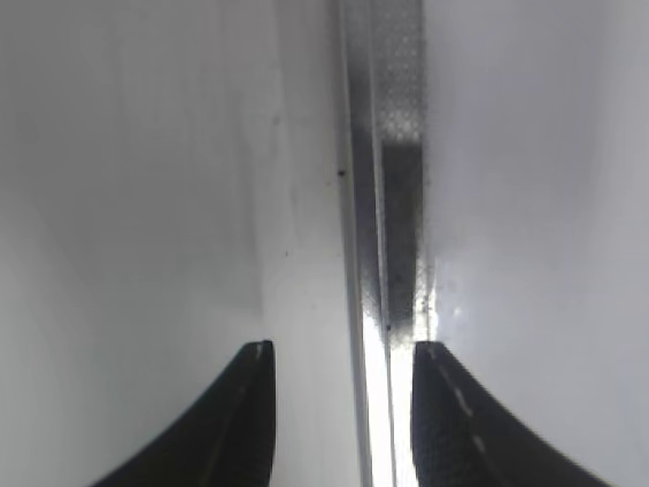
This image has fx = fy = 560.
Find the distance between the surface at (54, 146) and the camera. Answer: I'd estimate 5.1 in.
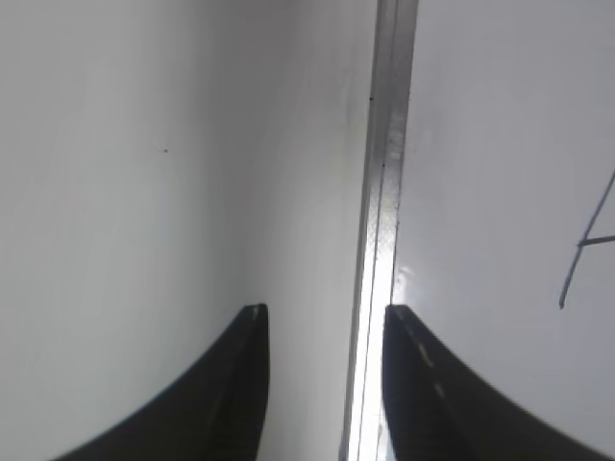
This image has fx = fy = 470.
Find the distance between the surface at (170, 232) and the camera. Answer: I'd estimate 10.6 in.
